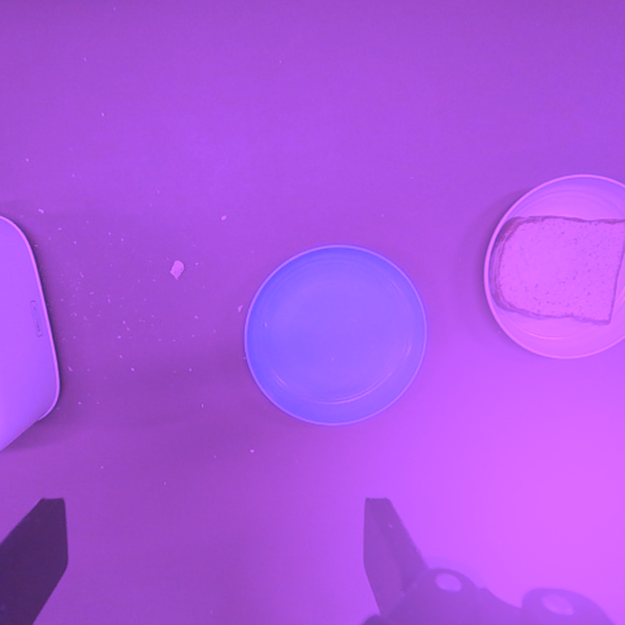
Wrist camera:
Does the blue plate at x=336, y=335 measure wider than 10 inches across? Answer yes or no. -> no
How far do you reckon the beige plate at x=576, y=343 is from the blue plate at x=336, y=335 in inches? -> ~10.7 inches
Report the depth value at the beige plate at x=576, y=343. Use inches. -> ~22.2 inches
